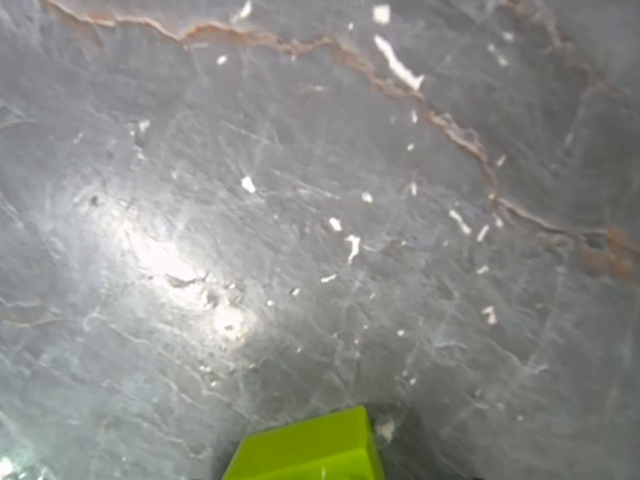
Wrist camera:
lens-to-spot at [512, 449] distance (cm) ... 9.0
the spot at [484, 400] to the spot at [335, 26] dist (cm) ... 8.6
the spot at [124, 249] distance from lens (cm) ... 9.7
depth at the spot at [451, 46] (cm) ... 8.7
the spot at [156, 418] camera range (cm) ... 9.9
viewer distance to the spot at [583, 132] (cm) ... 8.5
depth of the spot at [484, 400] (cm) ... 9.0
